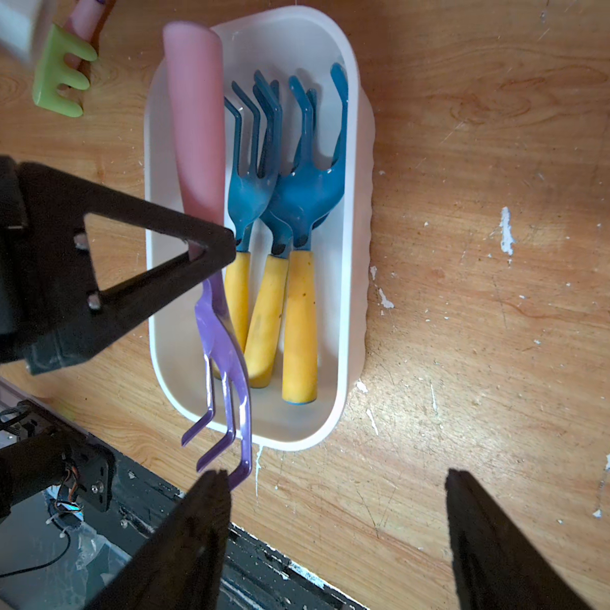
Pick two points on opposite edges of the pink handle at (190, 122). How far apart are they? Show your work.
Real size ~ 2.3 cm
Edges: (173, 124), (223, 121)
Size in the image = sqrt((223 - 173)**2 + (124 - 121)**2) = 50 px
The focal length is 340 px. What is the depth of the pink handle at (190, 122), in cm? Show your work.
Depth = focal length * real size / size in the image = 340 * 2.3 / 50 = 15.6 cm
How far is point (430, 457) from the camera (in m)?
0.248
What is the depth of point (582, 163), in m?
0.196
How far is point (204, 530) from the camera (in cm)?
8.0
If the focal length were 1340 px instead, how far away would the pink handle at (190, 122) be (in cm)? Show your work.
Depth = focal length * real size / size in the image = 1340 * 2.3 / 50 = 61.6 cm
